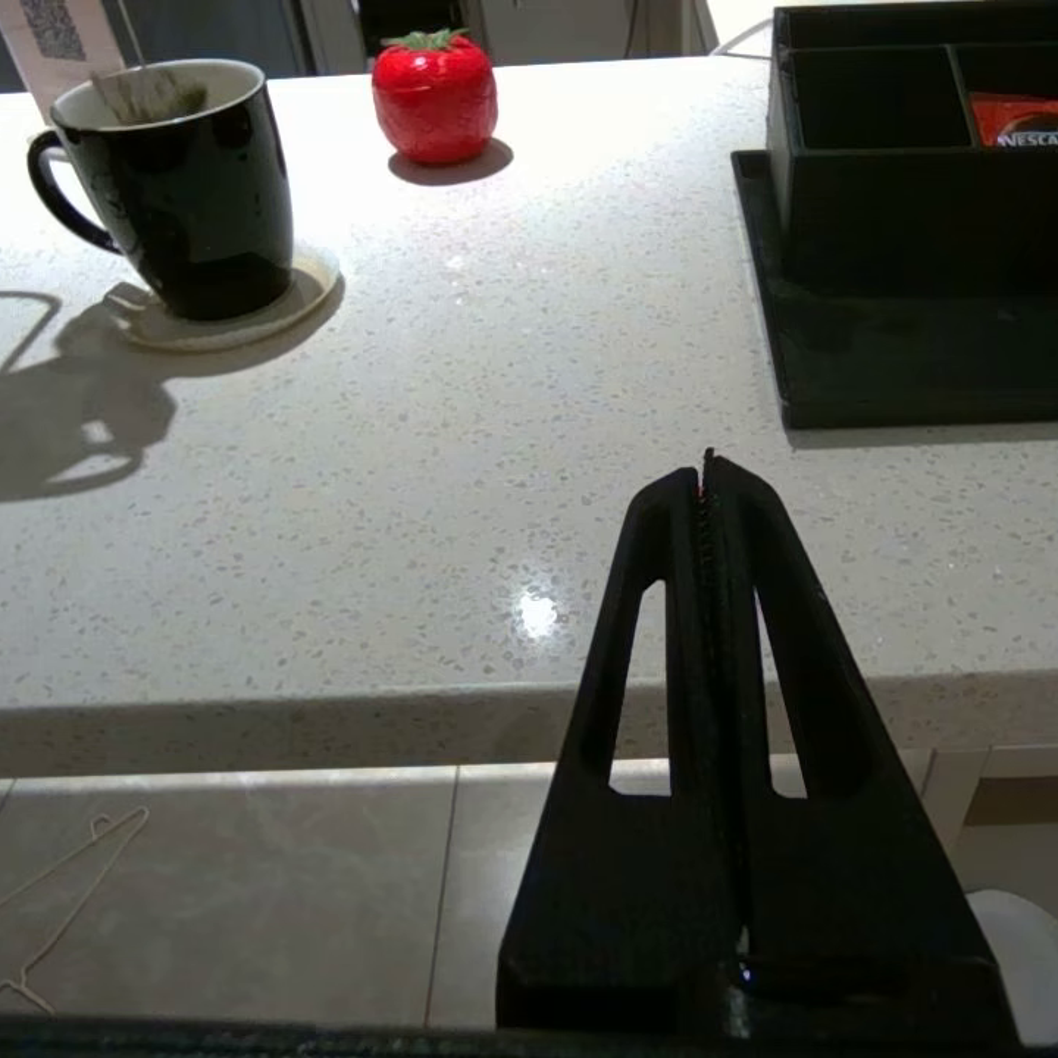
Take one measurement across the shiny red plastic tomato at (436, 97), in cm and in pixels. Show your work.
Real size ≈ 6.8 cm
Endpoints: (377, 104), (494, 91)
Apparent size = √((494 − 377)² + (104 − 91)²) = 118 px
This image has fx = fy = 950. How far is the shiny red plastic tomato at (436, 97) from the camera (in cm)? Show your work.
Distance from the camera = focal length × real size / apparent size = 950 × 6.8 / 118 = 54.7 cm
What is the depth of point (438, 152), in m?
0.56
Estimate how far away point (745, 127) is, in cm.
58.9
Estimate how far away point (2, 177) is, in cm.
59.8
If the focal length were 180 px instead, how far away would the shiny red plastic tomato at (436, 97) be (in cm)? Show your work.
Distance from the camera = focal length × real size / apparent size = 180 × 6.8 / 118 = 10.4 cm
